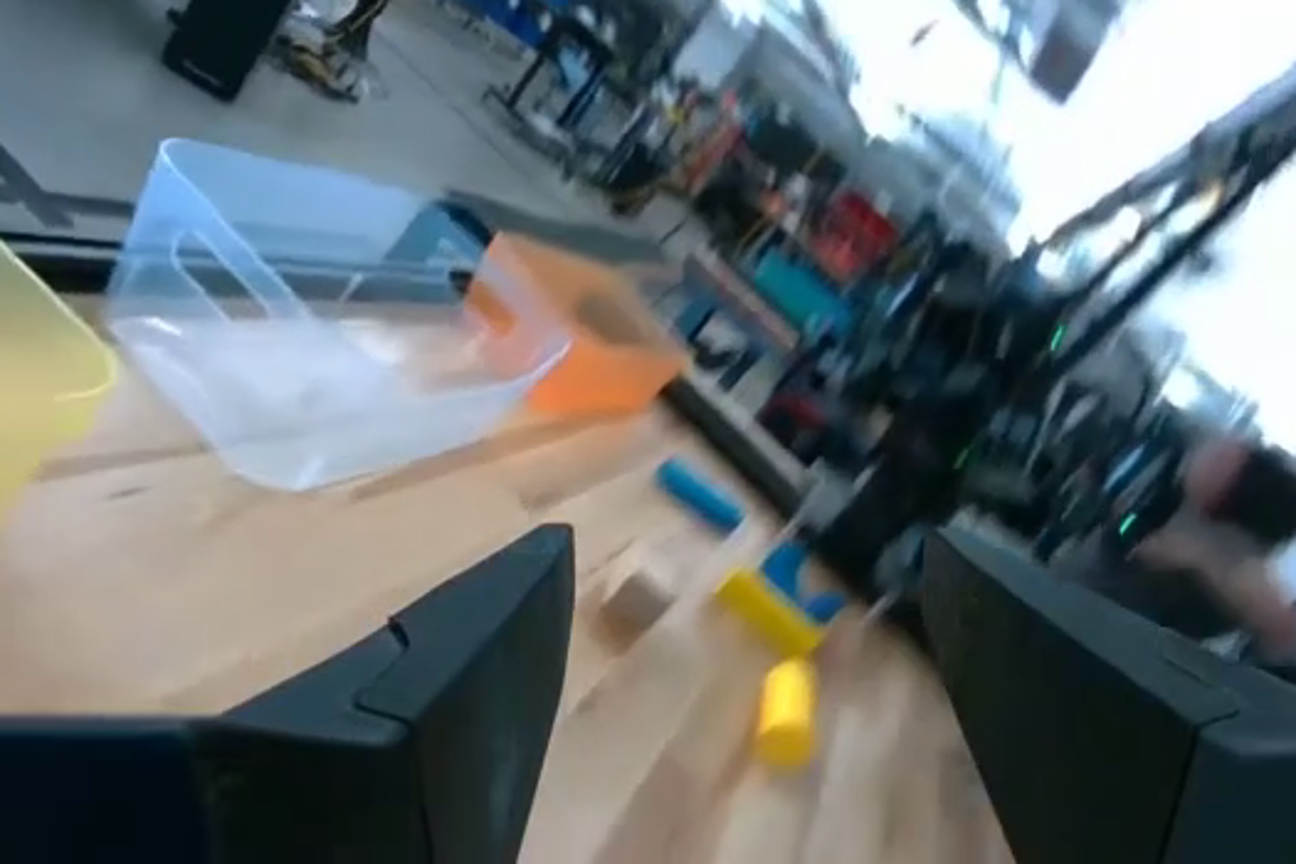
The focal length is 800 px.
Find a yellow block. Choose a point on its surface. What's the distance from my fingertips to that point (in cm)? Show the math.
Where the fingertips would meet: pixel (765, 566), depth ≈ 11.0 cm
Yellow block: pixel (749, 596), depth ≈ 54.1 cm
Forward = object depth − fingertip depth = 54.1 − 11.0 = 43.1 cm
Right of the fingertips ≈ 2.9 cm
Down from the fingertips ≈ 9.5 cm
Total distance = √(forward² + right² + down²) = √(43.1² + 2.9² + 9.5²) = 44.2 cm
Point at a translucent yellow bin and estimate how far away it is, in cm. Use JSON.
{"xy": [3, 361], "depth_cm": 23.6}
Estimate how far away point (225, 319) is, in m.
0.309
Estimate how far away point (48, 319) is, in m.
0.230
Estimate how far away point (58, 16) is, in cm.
244.0
